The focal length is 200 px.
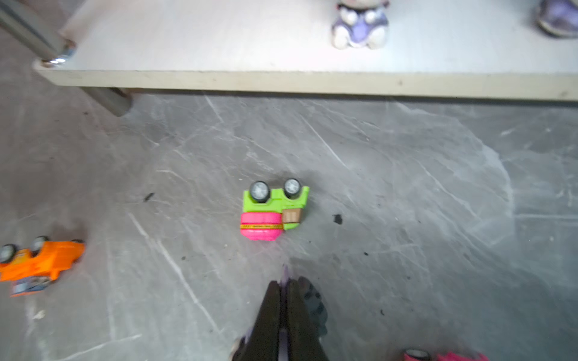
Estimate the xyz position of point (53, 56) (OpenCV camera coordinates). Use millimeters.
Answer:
(-189, -92, 167)

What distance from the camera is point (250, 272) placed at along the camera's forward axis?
0.148m

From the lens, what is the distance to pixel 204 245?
0.526 feet

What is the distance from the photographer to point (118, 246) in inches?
6.71

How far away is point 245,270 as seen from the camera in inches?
5.87

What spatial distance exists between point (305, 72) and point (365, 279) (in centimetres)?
13.3

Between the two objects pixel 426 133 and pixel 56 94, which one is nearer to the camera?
pixel 426 133

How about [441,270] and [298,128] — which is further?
[298,128]

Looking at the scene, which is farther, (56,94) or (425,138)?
(56,94)

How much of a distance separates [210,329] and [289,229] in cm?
8.2

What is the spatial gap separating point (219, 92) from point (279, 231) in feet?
0.525

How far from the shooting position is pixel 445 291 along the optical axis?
128 mm

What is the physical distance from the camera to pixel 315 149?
178mm

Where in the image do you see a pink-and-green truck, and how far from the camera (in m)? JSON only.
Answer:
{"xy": [271, 209], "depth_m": 0.140}

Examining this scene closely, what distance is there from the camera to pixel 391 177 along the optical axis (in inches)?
6.28

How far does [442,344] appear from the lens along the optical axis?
11.8 centimetres

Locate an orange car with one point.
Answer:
(38, 262)

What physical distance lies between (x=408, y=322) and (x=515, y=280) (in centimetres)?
7.0

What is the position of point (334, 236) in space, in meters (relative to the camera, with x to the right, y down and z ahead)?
(0.038, 0.043, 0.149)
